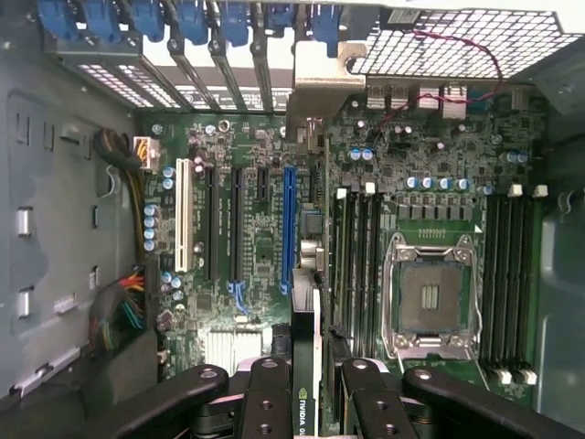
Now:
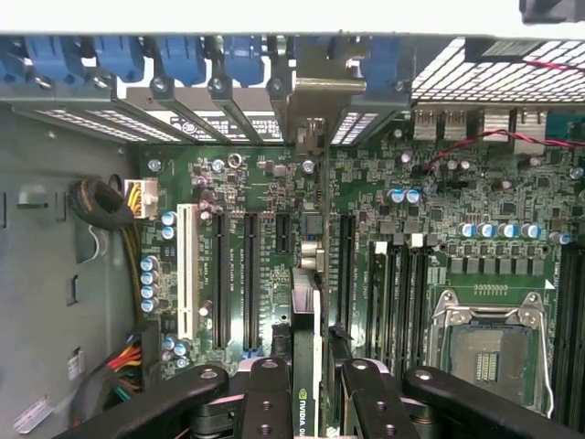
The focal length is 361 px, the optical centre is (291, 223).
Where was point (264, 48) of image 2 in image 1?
[248, 21]
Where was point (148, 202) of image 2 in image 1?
[152, 156]
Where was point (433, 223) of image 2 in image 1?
[385, 178]
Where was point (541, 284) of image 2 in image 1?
[471, 229]
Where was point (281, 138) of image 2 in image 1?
[261, 108]
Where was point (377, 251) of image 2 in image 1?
[339, 196]
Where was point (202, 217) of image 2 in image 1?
[196, 170]
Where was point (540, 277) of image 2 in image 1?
[470, 223]
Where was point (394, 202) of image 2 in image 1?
[353, 160]
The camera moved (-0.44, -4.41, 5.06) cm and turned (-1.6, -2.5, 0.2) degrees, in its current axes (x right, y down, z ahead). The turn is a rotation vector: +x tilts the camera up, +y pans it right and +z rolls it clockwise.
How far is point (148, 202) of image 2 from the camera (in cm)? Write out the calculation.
In image 1: (152, 156)
Lens distortion: small
With the camera's turn undone = (152, 156) rotated by (1.6, 2.5, -0.2) degrees = (169, 147)
Shift in y = 147 - 202 = -55 px
Pixels from centre = 147 - 223 = -76 px
Depth = (focal length * move down - pixels from centre * move ahead) / shift = (361 * (-4.41) - (-76) * 5.06) / (-55) = (-1592.01 - (-384.56)) / (-55) = -1207.45 / (-55) = 22.0 cm
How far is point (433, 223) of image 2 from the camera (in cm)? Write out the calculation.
In image 1: (385, 178)
Lens distortion: small
With the camera's turn undone = (385, 178) rotated by (1.6, 2.5, -0.2) degrees = (402, 167)
Shift in y = 167 - 223 = -56 px
Pixels from centre = 167 - 223 = -56 px
Depth = (focal length * move down - pixels from centre * move ahead) / shift = (361 * (-4.41) - (-56) * 5.06) / (-56) = (-1592.01 - (-283.36)) / (-56) = -1308.65 / (-56) = 23.4 cm
